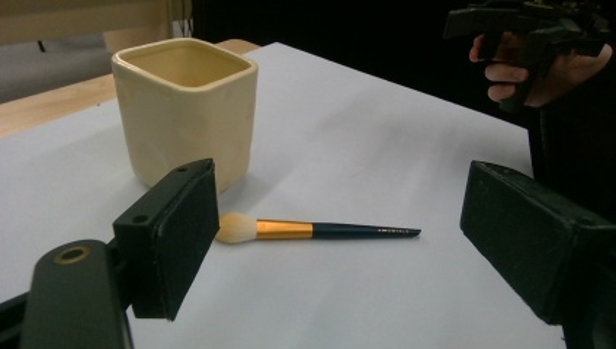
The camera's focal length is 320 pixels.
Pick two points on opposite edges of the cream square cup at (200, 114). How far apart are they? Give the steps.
Actual span ~ 10.0 cm
Opposite edges: (119, 107), (253, 120)
Span in pixels = sqrt((253 - 119)**2 + (120 - 107)**2) = 135 px
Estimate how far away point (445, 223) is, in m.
0.313
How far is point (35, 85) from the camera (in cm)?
152.6
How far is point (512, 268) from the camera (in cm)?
7.1
